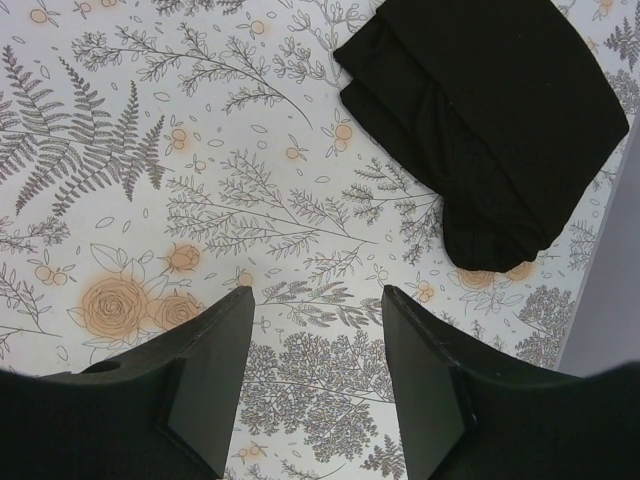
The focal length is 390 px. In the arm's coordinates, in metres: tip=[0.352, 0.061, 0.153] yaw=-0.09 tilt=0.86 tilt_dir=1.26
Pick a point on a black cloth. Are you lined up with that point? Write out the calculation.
Black cloth: pixel (490, 110)
Where the gripper would land if lowered straight down: (272, 262)
Error right in the picture ~ 0.164 m
Error up in the picture ~ 0.115 m
Picture right, in the arm's axes = (cos(yaw), sin(yaw)) = (cos(-0.09), sin(-0.09)) = (0.996, -0.090)
Picture up, in the arm's axes = (-sin(yaw), cos(yaw)) = (0.090, 0.996)
Move = error right * picture right + error up * picture up = 0.164 * (0.996, -0.090) + 0.115 * (0.090, 0.996) = (0.174, 0.100) m
Goal = tip + move = (0.352, 0.061) + (0.174, 0.100) = (0.526, 0.161) m
Length of the move = sqrt(0.174**2 + 0.100**2) = 0.201 m
Lined up (within 0.02 m)? 0.201 >= 0.02, so no
